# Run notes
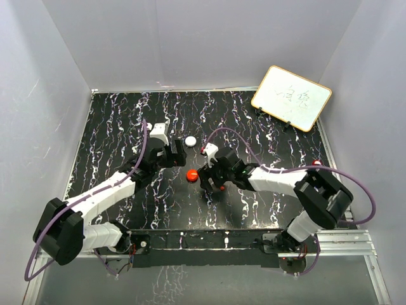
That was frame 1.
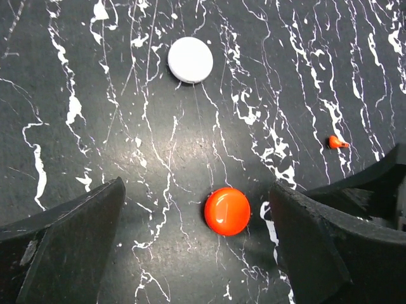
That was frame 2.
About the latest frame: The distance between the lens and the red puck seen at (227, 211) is 249 millimetres.
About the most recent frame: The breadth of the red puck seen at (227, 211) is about 48 millimetres.
